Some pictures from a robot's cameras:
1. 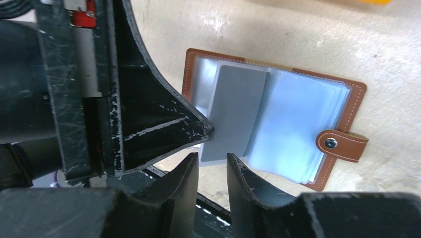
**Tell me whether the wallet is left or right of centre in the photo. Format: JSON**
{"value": "right"}

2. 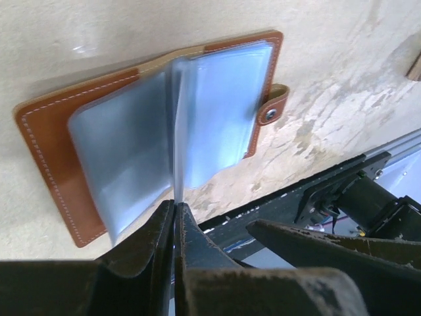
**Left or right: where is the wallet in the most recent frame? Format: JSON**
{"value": "left"}

